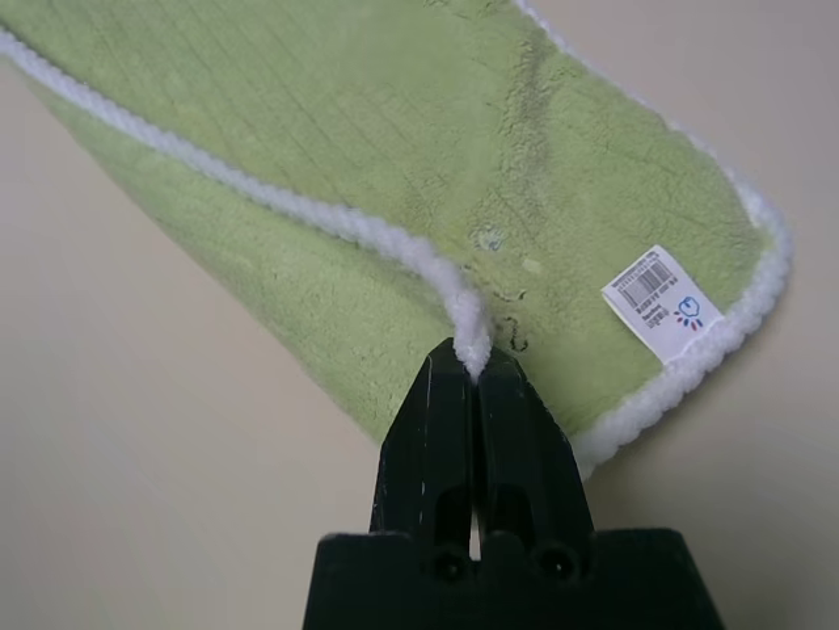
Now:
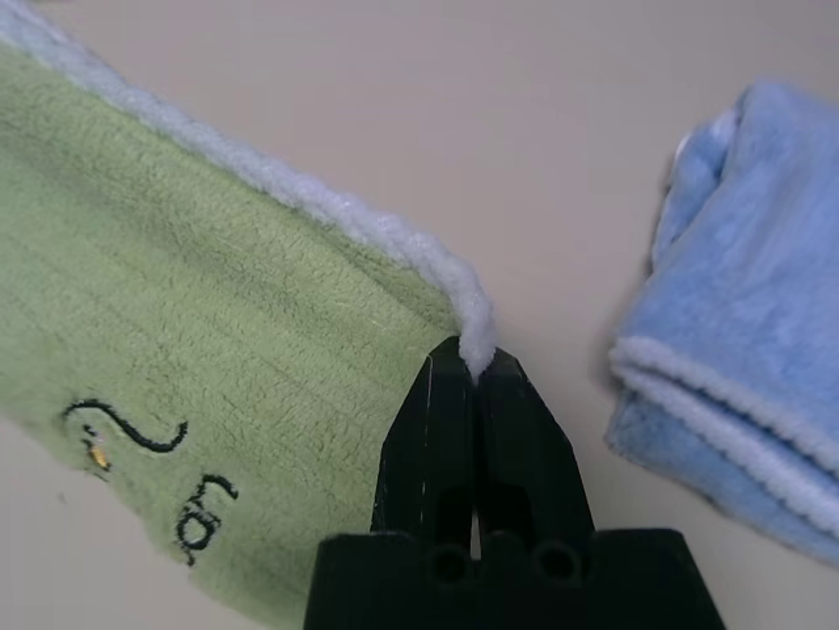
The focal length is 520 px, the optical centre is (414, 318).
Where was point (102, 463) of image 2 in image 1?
hidden
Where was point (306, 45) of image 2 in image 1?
[639, 32]
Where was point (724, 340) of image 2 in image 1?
out of view
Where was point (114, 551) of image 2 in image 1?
hidden
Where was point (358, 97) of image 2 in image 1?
[694, 77]
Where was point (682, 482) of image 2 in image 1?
out of view
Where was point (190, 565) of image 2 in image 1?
hidden
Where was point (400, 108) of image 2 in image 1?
[740, 84]
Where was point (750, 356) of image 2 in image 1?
out of view
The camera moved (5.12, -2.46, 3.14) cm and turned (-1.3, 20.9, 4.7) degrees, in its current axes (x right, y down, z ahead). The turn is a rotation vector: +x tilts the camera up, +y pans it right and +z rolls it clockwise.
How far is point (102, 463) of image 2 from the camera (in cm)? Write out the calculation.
Same point in image 1: hidden, so can't triangulate
Depth: about 14.0 cm
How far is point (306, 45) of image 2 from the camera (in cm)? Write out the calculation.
Same point in image 1: (639, 32)
Lens distortion: small
With the camera's turn undone = (639, 32) rotated by (1.3, -20.9, -4.7) degrees = (416, 30)
Disparity in x = 416 - 306 = 110 px
Pixels from centre = 416 - 414 = 2 px
Depth = (focal length * move right - pixels from centre * move ahead) / disparity = (520 * 5.12 - 2 * 3.14) / 110 = (2662.4 - 6.28) / 110 = 2656.12 / 110 = 24.1 cm
